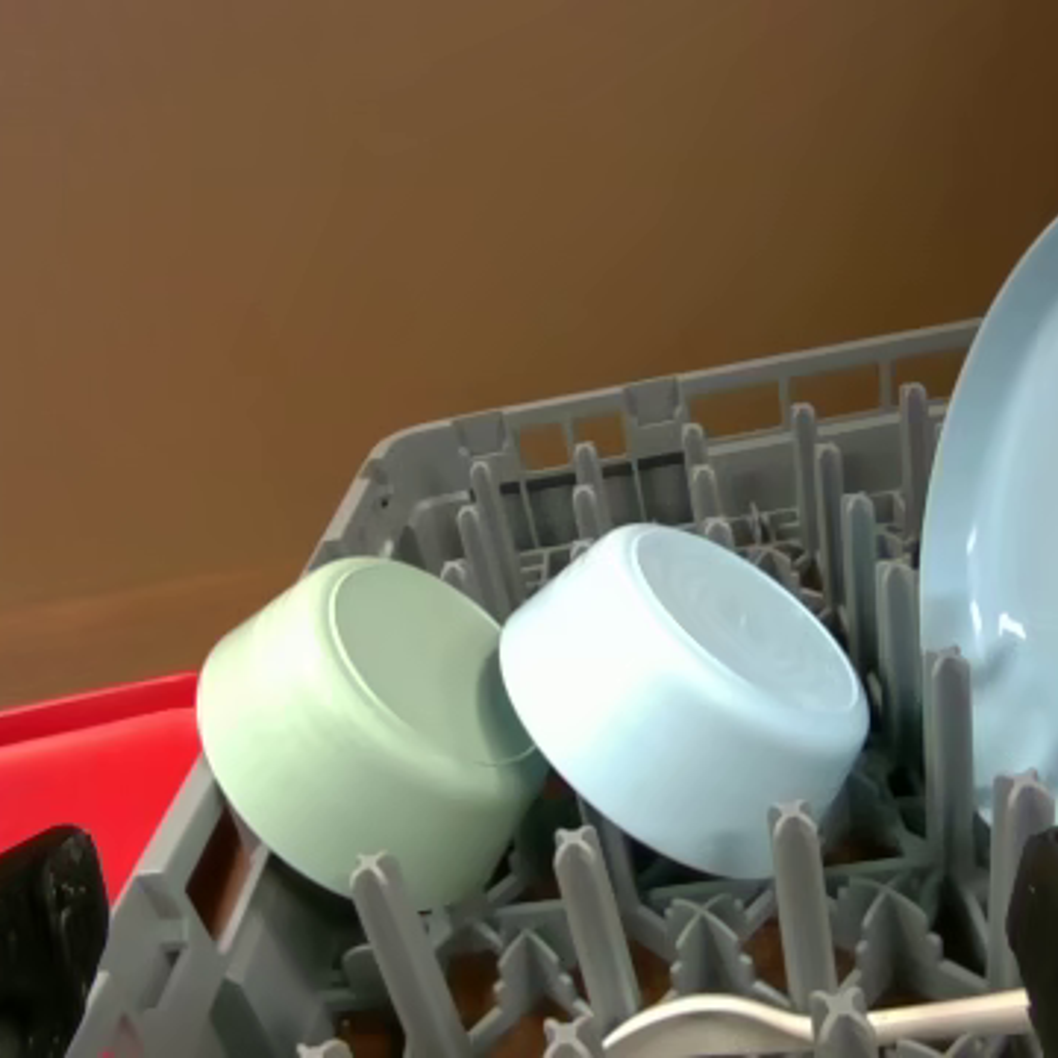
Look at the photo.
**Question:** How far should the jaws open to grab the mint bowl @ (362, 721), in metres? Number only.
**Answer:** 0.107

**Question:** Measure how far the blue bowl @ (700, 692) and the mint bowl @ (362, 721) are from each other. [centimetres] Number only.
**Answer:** 9.3

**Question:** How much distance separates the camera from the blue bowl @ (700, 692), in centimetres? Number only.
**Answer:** 25.5

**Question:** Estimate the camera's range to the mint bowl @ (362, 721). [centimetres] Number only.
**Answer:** 26.4

